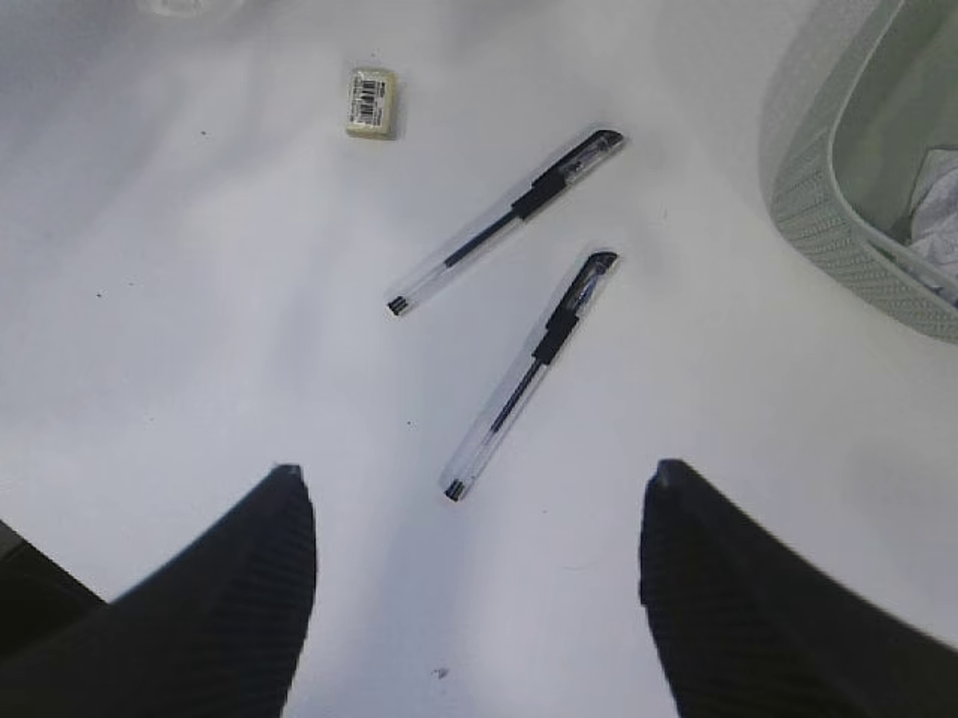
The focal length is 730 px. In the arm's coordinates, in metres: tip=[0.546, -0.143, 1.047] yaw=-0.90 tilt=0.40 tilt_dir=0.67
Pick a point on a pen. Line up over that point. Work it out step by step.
Pen: pixel (497, 418)
Going straight down, the gripper lands at: (465, 367)
Gap right in the picture ≈ 0.016 m
Gap up in the picture ≈ -0.027 m
Picture right, in the arm's axes = (cos(yaw), sin(yaw)) = (cos(-0.90), sin(-0.90)) = (0.622, -0.783)
Picture up, in the arm's axes = (-sin(yaw), cos(yaw)) = (0.783, 0.622)
Move = gap right × picture right + gap up × picture up = 0.016 × (0.622, -0.783) + (-0.027) × (0.783, 0.622) = (-0.011, -0.029) m
Target = tip + move = (0.546, -0.143) + (-0.011, -0.029) = (0.535, -0.172) m
Distance to move = √((-0.011)² + (-0.029)²) = 0.031 m
Already lined up (within 0.02 m)? 0.031 ≥ 0.02, so no
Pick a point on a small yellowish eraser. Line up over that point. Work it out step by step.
Small yellowish eraser: pixel (370, 83)
Going straight down, the gripper lands at: (465, 367)
Gap right in the picture ≈ -0.050 m
Gap up in the picture ≈ 0.147 m
Picture right, in the arm's axes = (cos(yaw), sin(yaw)) = (cos(-0.90), sin(-0.90)) = (0.622, -0.783)
Picture up, in the arm's axes = (-sin(yaw), cos(yaw)) = (0.783, 0.622)
Move = gap right × picture right + gap up × picture up = -0.050 × (0.622, -0.783) + 0.147 × (0.783, 0.622) = (0.084, 0.131) m
Target = tip + move = (0.546, -0.143) + (0.084, 0.131) = (0.630, -0.012) m
Distance to move = √(0.084² + 0.131²) = 0.156 m
Already lined up (within 0.02 m)? 0.156 ≥ 0.02, so no
